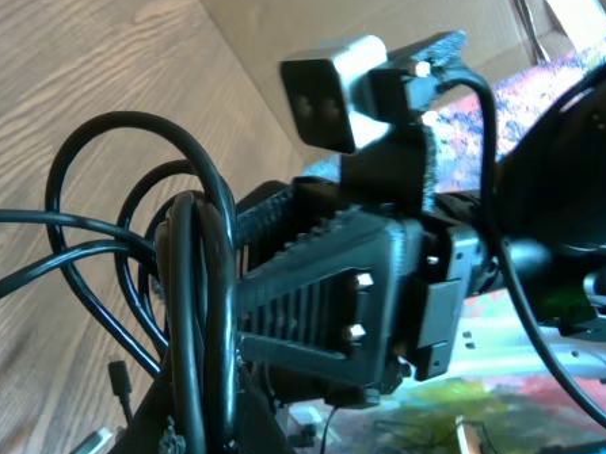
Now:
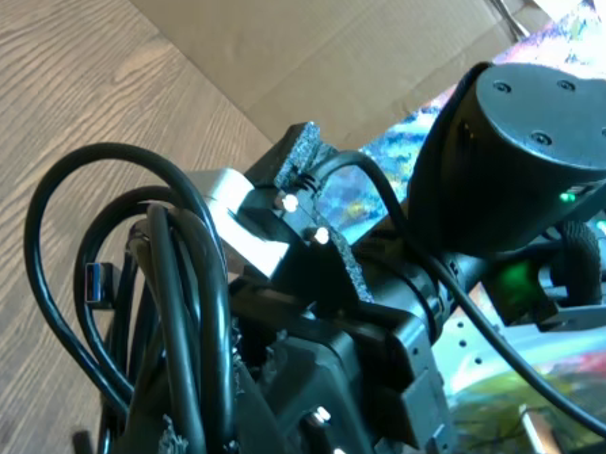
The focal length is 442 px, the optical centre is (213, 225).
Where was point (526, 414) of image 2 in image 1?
[461, 425]
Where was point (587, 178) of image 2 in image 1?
moved
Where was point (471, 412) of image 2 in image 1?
[410, 416]
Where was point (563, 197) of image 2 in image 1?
moved
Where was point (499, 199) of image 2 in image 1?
moved
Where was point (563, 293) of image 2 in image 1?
moved
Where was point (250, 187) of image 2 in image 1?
moved
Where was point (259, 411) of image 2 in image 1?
on the gripper
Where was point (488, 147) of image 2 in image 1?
moved
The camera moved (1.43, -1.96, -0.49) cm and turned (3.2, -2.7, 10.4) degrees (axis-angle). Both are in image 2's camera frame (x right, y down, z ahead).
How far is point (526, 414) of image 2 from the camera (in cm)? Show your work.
Match in image 1: (461, 425)
Lens distortion: small
Corrected for the turn = (461, 425) rotated by (-3.2, 2.7, -10.4) degrees = (532, 409)
Disparity in x = 532 − 526 = 6 px, too small to triangulate
Depth ≈ 124.9 cm
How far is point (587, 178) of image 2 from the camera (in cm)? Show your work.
Match in image 1: it moved, so can't triangulate
Depth ≈ 14.5 cm
